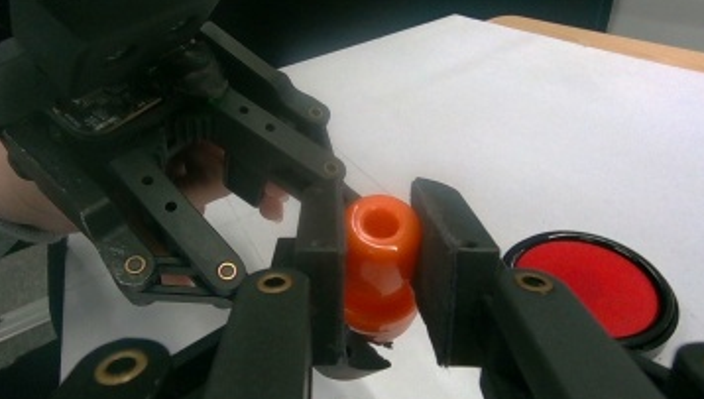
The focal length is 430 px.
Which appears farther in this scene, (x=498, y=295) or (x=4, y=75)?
(x=4, y=75)

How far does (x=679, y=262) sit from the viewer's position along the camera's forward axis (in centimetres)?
20.9

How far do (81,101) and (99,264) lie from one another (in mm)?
181

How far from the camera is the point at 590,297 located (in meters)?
0.185

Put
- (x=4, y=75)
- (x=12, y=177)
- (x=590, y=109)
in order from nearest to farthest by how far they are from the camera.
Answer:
(x=4, y=75), (x=12, y=177), (x=590, y=109)

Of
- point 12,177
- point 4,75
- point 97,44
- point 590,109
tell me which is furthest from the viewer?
point 590,109

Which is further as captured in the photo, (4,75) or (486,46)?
(486,46)

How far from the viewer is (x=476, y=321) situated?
0.075 metres

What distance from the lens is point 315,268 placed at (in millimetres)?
71

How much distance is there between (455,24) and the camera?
540 mm

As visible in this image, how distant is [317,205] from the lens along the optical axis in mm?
87

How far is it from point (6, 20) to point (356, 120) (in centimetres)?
28.5

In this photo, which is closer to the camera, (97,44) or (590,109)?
(97,44)

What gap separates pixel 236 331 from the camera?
0.182ft

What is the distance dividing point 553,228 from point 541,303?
7.55 inches

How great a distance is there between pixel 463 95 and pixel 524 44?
13.9 centimetres

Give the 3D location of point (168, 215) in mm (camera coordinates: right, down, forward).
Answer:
(-48, 4, 110)

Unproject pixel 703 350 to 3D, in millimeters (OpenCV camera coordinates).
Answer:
(47, 20, 58)

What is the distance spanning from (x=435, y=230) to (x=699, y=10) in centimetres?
177.1

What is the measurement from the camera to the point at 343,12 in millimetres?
643

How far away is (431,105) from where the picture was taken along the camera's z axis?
37.5 cm

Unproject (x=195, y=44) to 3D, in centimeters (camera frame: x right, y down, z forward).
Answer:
(-4.8, -4.8, 13.0)

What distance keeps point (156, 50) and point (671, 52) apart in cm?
52.4
